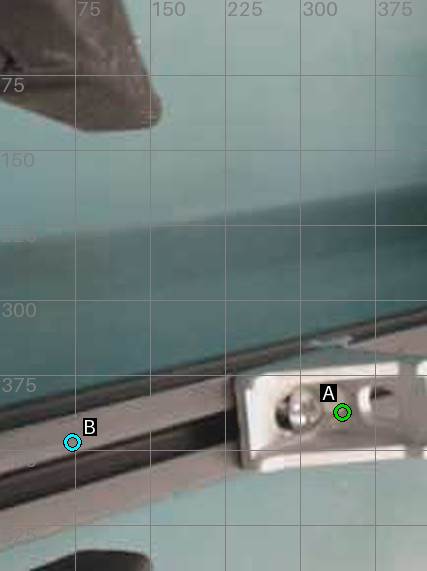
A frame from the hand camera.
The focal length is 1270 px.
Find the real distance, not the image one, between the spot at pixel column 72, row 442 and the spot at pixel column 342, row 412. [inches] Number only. 2.4
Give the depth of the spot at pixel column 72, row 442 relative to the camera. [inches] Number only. 8.5
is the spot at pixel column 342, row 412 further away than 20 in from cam No
